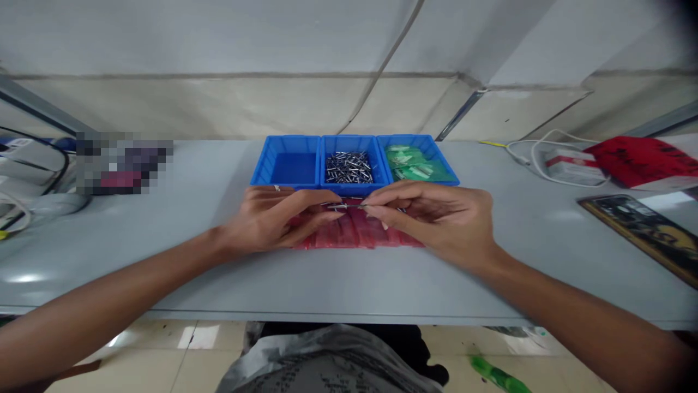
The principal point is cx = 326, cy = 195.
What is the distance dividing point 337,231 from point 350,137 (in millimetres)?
222

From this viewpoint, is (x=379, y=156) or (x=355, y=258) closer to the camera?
(x=355, y=258)

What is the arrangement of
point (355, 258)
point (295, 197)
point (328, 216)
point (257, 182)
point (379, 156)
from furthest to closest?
point (379, 156) → point (257, 182) → point (355, 258) → point (328, 216) → point (295, 197)

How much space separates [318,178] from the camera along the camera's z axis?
0.25m

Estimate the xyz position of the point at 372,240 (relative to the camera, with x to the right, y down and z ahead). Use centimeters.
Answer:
(5.9, 7.7, 22.0)

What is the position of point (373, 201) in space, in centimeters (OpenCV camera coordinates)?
(4.2, 0.7, 15.1)

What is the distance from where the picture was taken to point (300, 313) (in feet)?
0.66

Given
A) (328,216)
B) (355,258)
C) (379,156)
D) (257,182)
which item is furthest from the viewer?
(379,156)

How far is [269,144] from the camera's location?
30.3 cm

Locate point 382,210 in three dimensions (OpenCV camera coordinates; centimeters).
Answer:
(5.0, 1.8, 15.2)

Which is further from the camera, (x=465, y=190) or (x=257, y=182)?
(x=257, y=182)

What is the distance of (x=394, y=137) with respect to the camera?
31.8cm

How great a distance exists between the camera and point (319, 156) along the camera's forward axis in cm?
27.7

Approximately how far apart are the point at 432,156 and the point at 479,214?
0.670 ft

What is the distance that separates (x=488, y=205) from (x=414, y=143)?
237 mm

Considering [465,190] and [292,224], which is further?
[292,224]

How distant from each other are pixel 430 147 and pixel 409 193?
0.735ft

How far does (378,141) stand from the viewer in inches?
11.96

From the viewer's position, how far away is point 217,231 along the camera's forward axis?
0.621 feet

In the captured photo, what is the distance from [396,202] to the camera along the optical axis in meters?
0.19

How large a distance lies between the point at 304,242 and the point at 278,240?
0.217 ft

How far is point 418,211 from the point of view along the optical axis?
184 millimetres

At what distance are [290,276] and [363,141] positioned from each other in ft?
1.00
